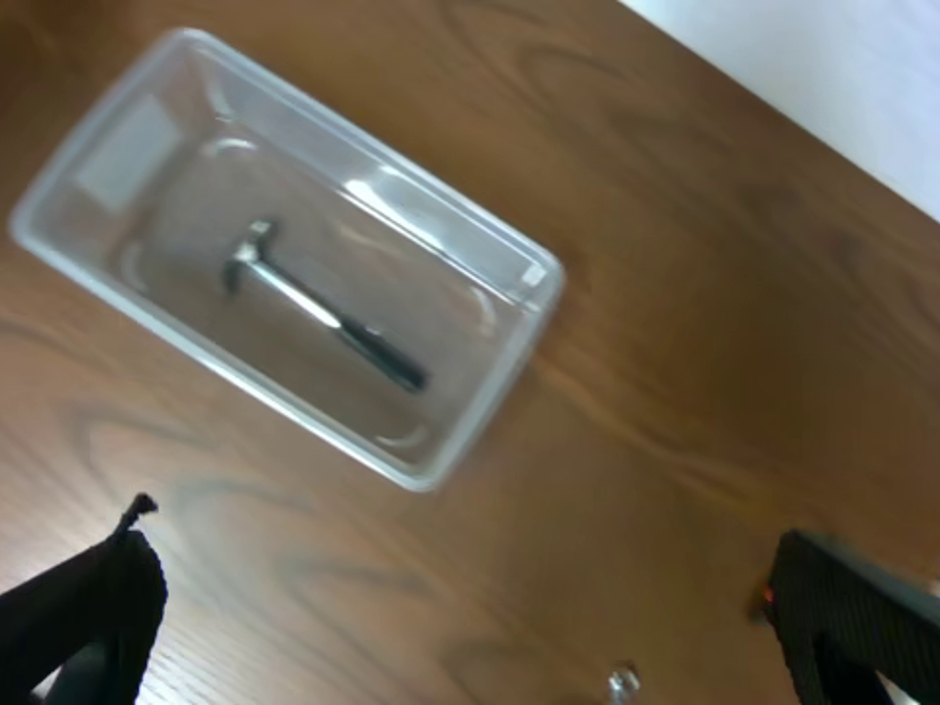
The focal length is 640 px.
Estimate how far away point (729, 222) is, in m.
0.569
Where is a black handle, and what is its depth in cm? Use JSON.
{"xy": [394, 363], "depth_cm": 50.6}
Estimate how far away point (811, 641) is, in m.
0.084
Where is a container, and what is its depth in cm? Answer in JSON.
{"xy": [206, 153], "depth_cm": 51.9}
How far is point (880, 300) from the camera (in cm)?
57.5
